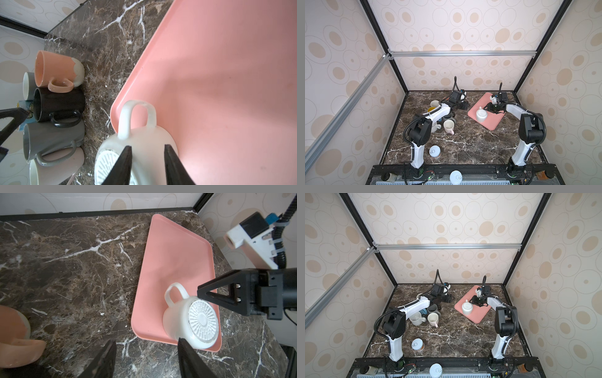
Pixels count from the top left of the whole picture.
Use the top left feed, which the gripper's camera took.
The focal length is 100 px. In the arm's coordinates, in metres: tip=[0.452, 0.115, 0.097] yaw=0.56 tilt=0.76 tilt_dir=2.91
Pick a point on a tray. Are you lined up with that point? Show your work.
Tray: pixel (225, 63)
Going straight down, the gripper lands at: (175, 128)
Offset right in the picture ≈ 0.064 m
Offset up in the picture ≈ 0.083 m
Picture right, in the arm's axes = (cos(yaw), sin(yaw)) = (cos(0.56), sin(0.56)) = (0.847, 0.531)
Picture up, in the arm's axes = (-sin(yaw), cos(yaw)) = (-0.531, 0.847)
Move = offset right · picture right + offset up · picture up = 0.064 · (0.847, 0.531) + 0.083 · (-0.531, 0.847) = (0.010, 0.104) m
New position = tip + move = (0.452, 0.115) + (0.010, 0.104) = (0.462, 0.219) m
Length of the move = √(0.010² + 0.104²) = 0.104 m
Lined up (within 0.02 m)? 0.104 ≥ 0.02, so no
